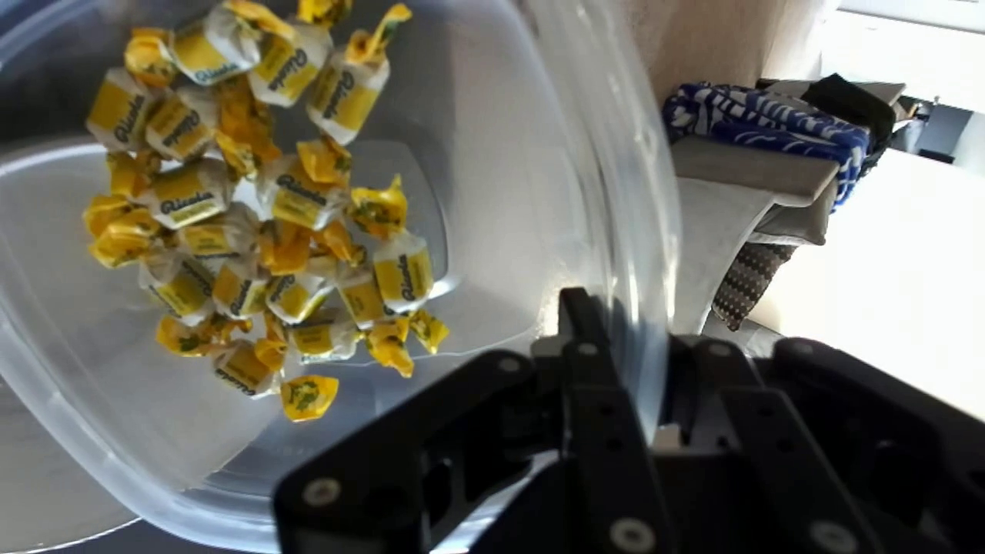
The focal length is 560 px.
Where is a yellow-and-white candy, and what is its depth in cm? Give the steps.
Position in the image: (186, 197)
Opposite edges: (149, 208), (229, 180)
Apparent size = sqrt((229 - 149)^2 + (208 - 180)^2) = 85 px
Actual size ≈ 2.5 cm
Depth = focal length * actual size / apparent size = 560 * 2.5 / 85 = 16.5 cm
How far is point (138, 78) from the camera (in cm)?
16.3
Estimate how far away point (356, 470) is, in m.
0.09
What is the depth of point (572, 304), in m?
0.15
